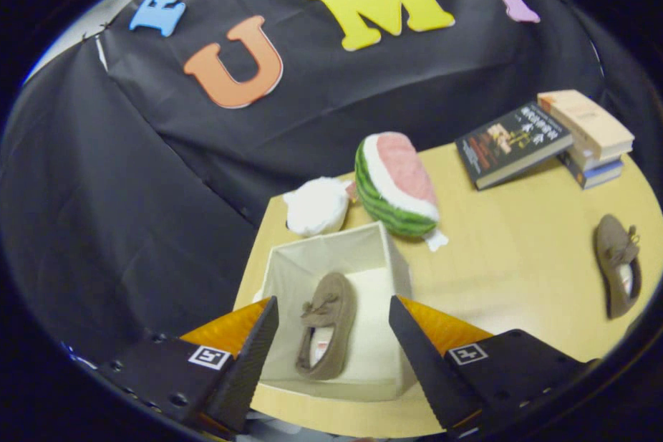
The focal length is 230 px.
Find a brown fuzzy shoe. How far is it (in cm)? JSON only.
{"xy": [328, 316], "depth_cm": 34.5}
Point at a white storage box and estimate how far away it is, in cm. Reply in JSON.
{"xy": [356, 251], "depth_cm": 36.4}
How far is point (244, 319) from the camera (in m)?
0.104
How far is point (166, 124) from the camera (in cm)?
65.0
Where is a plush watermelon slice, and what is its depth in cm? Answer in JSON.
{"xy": [394, 187], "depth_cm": 40.2}
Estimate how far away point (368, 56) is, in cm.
52.5
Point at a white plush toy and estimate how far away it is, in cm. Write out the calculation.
Position in the image: (318, 201)
Opposite edges: (288, 210), (348, 202)
Span in the image = √((348 − 288)² + (210 − 202)²) = 61 px
True span ≈ 14.3 cm
Depth = focal length × true span ÷ span in the image = 230 × 14.3 ÷ 61 = 53.9 cm
